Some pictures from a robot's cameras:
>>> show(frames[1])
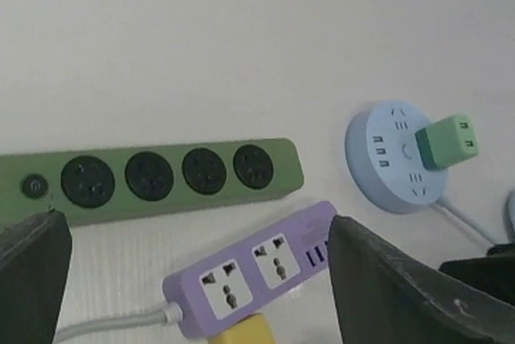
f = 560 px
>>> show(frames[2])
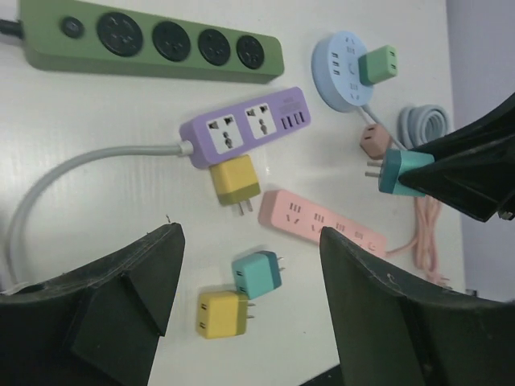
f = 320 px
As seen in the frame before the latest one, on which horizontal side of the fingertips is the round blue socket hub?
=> right
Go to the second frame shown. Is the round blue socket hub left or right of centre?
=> right
